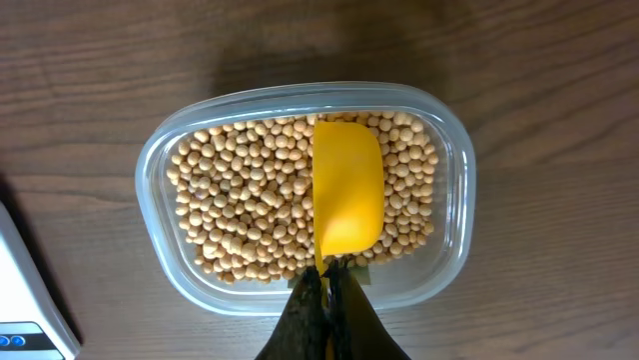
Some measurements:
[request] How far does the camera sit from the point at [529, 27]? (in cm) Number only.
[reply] 19.0
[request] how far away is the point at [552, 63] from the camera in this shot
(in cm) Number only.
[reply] 19.7
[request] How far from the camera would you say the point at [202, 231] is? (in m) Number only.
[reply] 0.175
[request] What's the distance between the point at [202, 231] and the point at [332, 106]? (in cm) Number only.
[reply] 9.8
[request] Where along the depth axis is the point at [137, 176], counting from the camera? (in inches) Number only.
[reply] 6.0
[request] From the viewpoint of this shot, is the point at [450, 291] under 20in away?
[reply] Yes
